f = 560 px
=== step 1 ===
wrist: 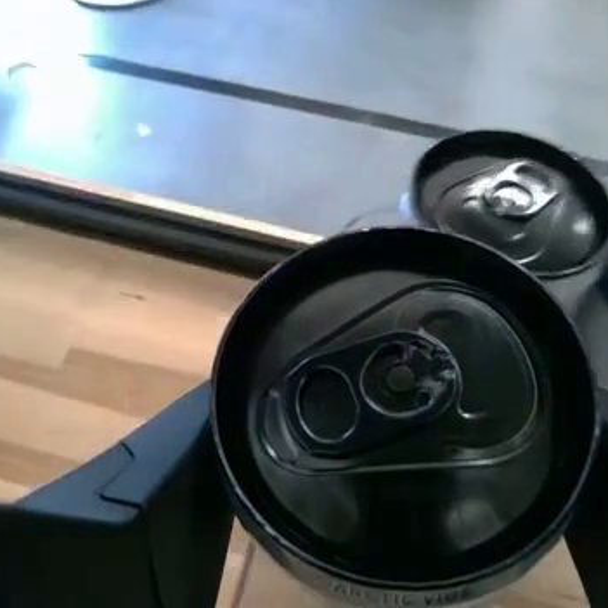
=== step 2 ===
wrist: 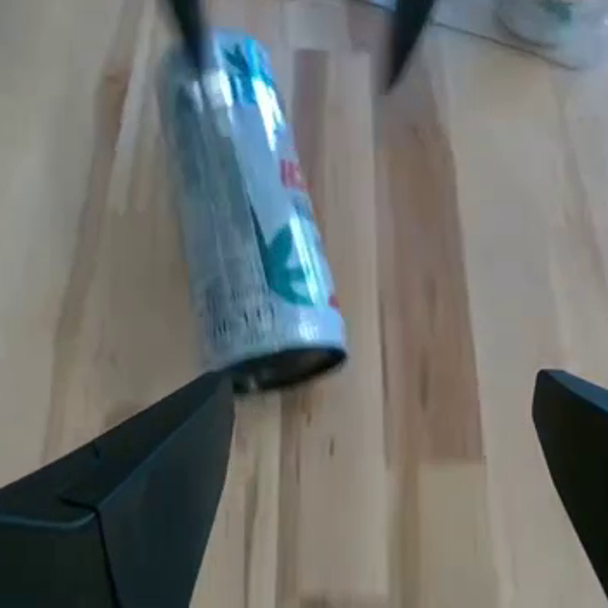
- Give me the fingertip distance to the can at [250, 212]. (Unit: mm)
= 121
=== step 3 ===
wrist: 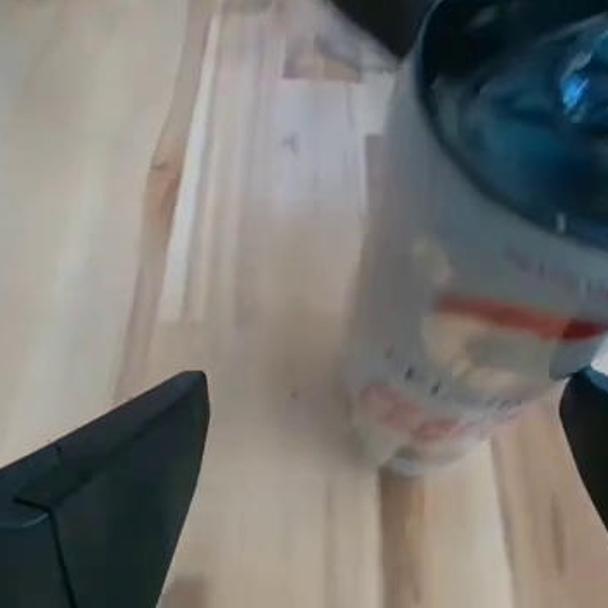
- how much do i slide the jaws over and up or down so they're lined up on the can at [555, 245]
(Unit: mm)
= 20 right and 34 up
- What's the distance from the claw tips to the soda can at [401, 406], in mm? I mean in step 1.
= 26
